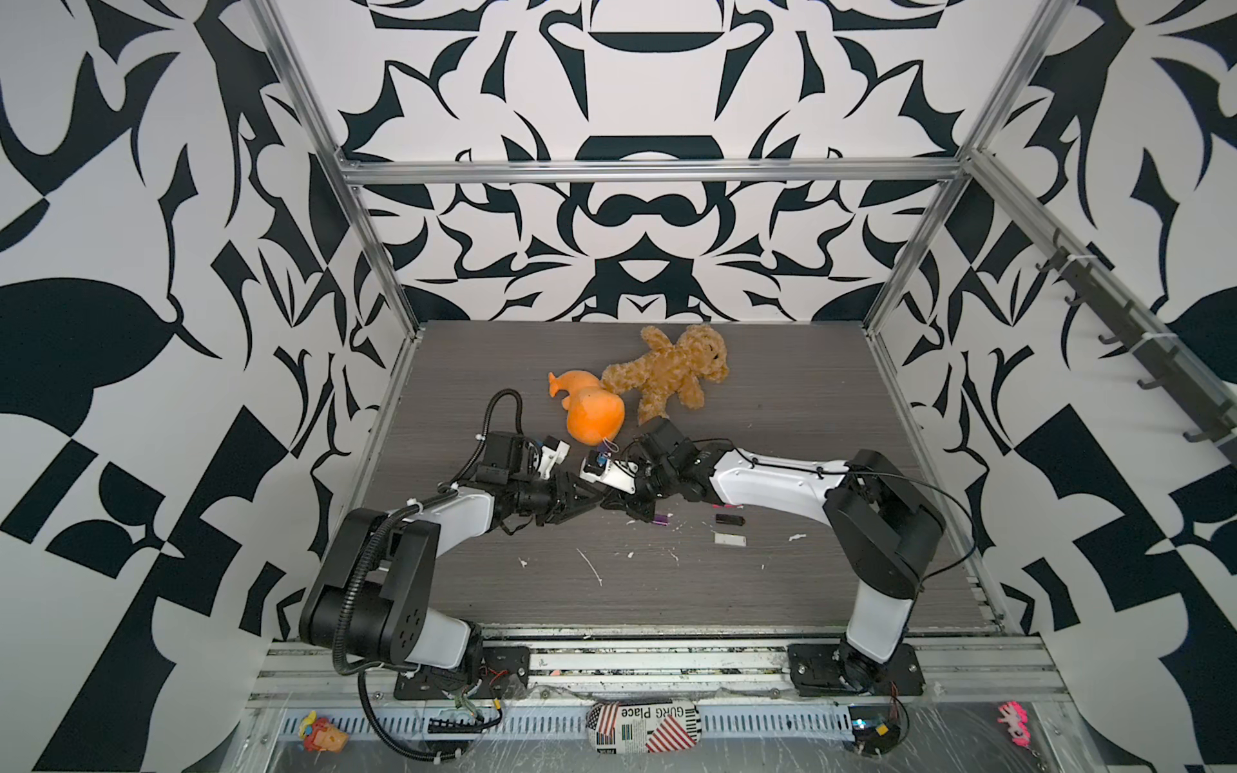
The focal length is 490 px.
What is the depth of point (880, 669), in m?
0.64
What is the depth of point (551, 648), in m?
0.78
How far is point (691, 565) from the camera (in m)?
0.86
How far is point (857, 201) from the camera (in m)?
1.01
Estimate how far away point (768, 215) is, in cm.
104.3
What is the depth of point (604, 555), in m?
0.87
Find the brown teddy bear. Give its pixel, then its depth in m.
(681, 365), 1.061 m
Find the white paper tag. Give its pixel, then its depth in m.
(741, 540), 0.885 m
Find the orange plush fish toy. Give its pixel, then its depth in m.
(596, 413), 0.962 m
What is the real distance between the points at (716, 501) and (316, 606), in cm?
46.3
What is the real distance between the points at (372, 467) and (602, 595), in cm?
55.6
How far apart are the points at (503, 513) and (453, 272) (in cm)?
66.3
